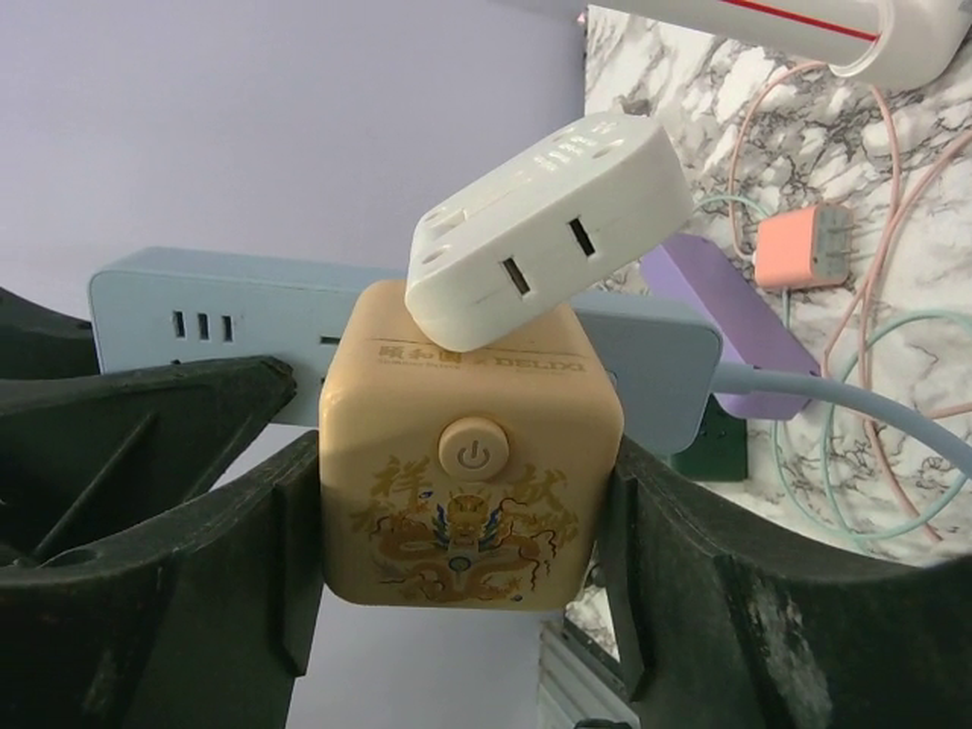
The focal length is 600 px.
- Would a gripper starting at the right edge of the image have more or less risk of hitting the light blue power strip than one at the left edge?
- less
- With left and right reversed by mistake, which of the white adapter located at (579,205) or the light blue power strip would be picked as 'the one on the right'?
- the light blue power strip
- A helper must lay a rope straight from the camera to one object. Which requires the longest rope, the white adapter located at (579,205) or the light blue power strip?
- the light blue power strip
